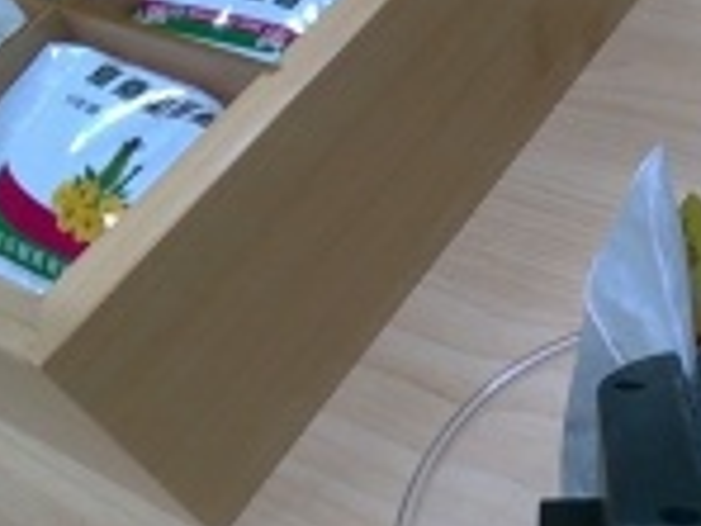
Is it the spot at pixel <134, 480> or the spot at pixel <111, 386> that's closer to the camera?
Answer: spot at pixel <111, 386>
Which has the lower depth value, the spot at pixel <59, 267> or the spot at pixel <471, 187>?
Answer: spot at pixel <59, 267>
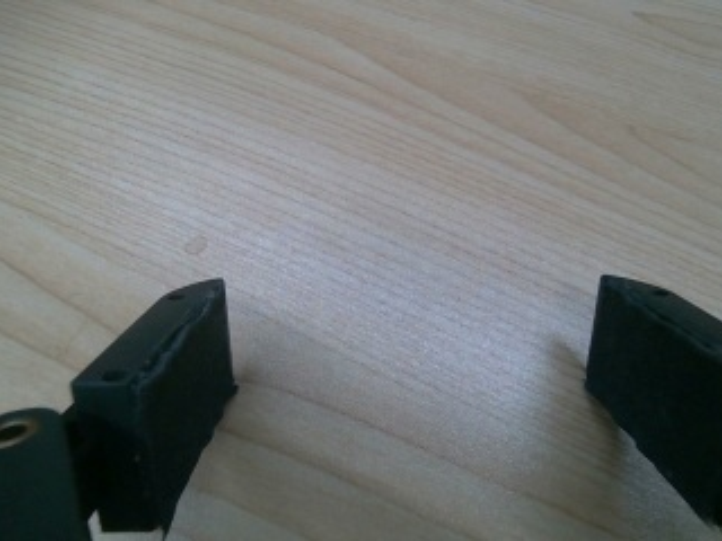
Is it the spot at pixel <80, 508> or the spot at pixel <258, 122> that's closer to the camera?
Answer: spot at pixel <80, 508>
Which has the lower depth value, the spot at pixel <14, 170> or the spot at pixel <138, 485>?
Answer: spot at pixel <138, 485>
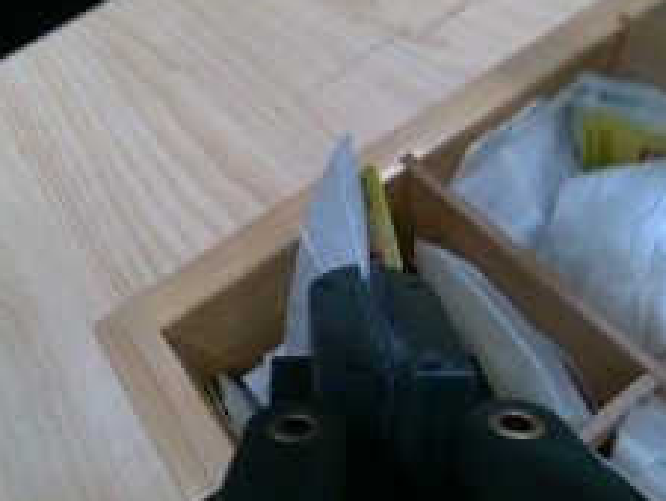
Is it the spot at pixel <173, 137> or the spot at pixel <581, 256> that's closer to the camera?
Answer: spot at pixel <581, 256>
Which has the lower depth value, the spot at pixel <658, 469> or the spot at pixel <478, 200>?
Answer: spot at pixel <658, 469>
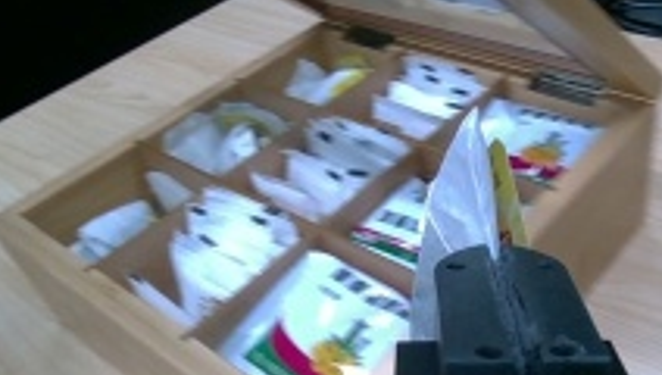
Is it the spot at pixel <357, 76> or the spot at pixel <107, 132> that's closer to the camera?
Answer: spot at pixel <357, 76>
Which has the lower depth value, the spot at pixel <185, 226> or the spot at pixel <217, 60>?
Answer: spot at pixel <185, 226>
